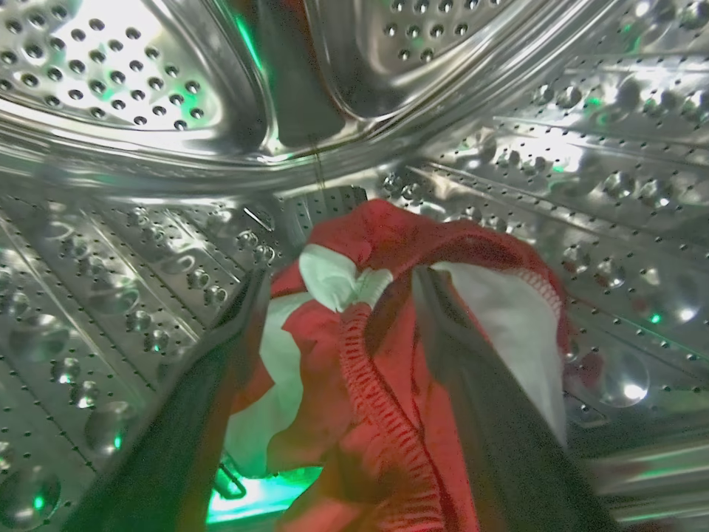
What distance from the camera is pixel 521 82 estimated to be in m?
0.251

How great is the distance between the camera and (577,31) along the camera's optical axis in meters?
0.227

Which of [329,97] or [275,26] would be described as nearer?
[275,26]

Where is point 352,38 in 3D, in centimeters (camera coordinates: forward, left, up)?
(23.2, 0.1, 14.9)

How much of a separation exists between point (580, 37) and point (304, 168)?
0.209 metres

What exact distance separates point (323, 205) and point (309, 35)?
0.113 metres

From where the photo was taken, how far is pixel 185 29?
0.693ft

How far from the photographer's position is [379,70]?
0.255m

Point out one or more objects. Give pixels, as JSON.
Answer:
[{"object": "drum", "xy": [63, 243]}]

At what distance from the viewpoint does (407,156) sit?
11.20 inches

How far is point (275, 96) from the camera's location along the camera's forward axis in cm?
26.0

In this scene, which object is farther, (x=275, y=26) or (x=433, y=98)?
(x=433, y=98)

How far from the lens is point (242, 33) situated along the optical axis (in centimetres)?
21.8

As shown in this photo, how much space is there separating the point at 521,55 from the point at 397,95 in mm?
89

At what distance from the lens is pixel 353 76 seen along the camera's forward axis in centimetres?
25.7

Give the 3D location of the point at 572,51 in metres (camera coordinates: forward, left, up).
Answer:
(0.232, -0.143, 0.142)

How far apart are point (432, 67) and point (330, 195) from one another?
0.387 feet
